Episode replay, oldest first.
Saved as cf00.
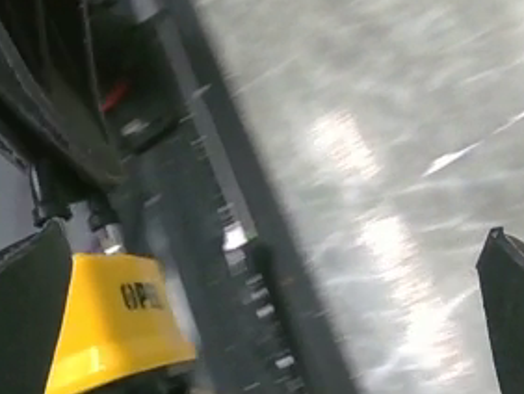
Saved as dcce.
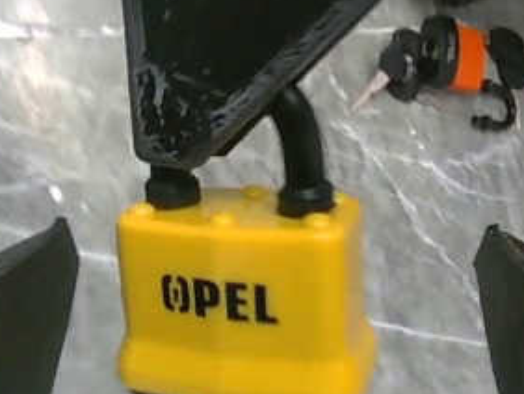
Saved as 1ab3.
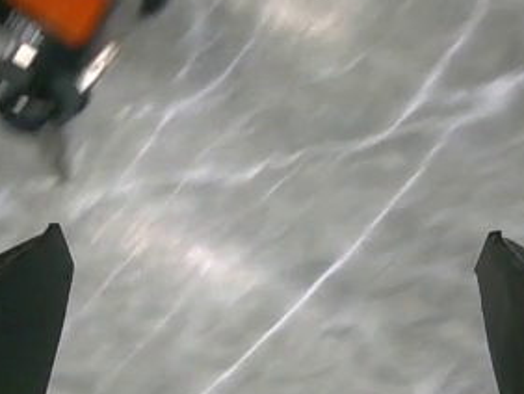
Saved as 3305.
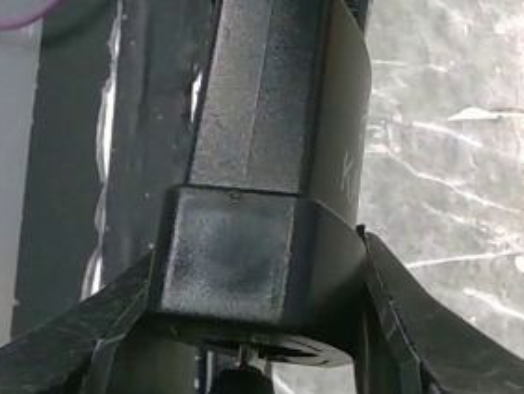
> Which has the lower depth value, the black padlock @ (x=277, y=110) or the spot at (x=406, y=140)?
the black padlock @ (x=277, y=110)
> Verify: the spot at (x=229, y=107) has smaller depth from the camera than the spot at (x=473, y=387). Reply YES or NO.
NO
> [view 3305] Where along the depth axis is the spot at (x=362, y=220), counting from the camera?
40.5 cm
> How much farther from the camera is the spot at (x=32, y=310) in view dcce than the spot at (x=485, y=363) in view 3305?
5.0 cm
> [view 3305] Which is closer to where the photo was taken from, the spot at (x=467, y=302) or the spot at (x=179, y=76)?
the spot at (x=467, y=302)
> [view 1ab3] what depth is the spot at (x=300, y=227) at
34.3 cm
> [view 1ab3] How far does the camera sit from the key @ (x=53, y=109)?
35.7 cm
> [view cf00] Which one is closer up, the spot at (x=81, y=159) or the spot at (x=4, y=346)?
the spot at (x=4, y=346)
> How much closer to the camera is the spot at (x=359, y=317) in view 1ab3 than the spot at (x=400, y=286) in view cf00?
12.6 cm
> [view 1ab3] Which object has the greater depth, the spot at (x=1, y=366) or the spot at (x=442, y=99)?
the spot at (x=442, y=99)
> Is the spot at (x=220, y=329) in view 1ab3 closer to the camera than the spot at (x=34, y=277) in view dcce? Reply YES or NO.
NO
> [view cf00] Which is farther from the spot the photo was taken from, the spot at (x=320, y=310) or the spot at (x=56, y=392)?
the spot at (x=320, y=310)
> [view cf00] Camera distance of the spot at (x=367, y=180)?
49.9 cm
